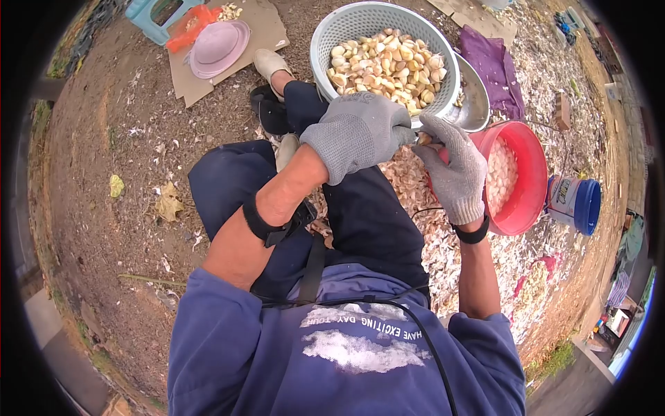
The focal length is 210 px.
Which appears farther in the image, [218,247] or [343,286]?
[343,286]

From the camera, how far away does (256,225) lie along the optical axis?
227 mm

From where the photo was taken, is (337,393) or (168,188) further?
(168,188)

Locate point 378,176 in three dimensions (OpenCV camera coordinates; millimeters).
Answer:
(81, -70, 404)

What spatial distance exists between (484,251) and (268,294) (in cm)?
37.5

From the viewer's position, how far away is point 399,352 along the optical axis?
205mm

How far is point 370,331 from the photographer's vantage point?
0.778ft

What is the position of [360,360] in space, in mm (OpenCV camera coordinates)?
(27, 165, 197)

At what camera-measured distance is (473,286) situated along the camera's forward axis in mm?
291

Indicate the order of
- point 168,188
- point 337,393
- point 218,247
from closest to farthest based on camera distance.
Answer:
point 337,393
point 218,247
point 168,188

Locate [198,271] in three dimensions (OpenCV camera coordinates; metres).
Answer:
(-0.187, 0.080, 0.238)

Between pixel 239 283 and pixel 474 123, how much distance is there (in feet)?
2.964

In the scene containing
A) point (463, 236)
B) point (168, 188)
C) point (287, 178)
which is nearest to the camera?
point (287, 178)

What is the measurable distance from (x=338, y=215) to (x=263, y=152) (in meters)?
0.242

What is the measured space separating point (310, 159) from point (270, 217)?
75 mm

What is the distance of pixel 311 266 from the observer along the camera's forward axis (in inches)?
15.23

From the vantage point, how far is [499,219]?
53.8 cm

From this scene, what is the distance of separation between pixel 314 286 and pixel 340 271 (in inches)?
2.21

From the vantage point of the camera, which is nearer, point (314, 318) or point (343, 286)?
point (314, 318)

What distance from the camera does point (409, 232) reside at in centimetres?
42.4

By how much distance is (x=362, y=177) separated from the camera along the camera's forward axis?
38.7 centimetres

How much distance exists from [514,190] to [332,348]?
73.1 centimetres

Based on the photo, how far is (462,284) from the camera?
0.320m
